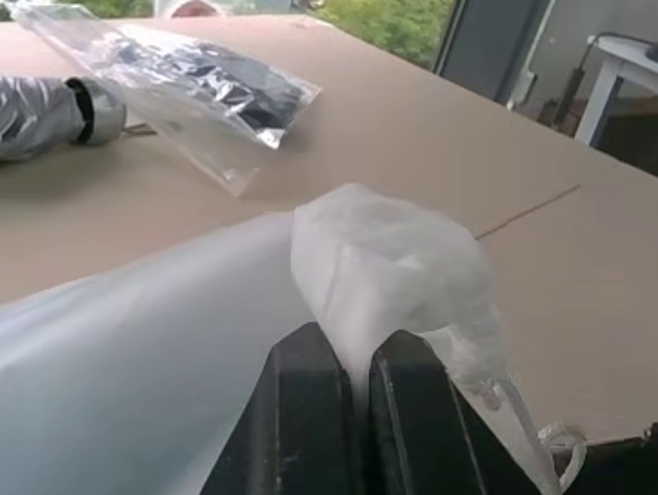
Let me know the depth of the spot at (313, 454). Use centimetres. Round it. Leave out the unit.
7
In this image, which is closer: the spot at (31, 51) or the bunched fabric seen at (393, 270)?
bunched fabric seen at (393, 270)
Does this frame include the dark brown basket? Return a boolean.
false
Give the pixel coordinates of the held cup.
held cup not visible
